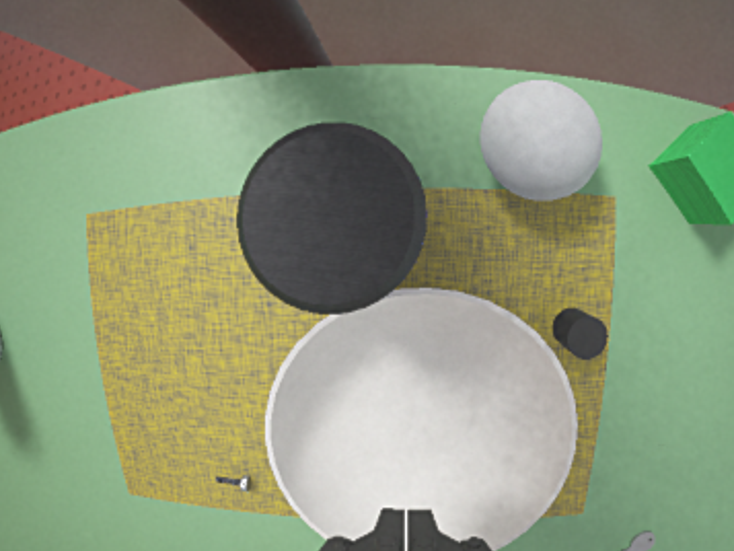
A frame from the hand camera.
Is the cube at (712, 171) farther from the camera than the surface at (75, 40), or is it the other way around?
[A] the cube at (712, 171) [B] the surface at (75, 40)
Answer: B
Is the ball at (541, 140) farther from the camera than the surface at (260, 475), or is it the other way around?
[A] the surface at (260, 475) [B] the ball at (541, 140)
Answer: A
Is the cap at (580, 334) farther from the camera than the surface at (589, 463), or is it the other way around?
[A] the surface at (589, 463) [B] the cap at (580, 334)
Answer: A
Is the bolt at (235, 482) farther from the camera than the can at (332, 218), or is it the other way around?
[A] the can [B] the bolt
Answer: B
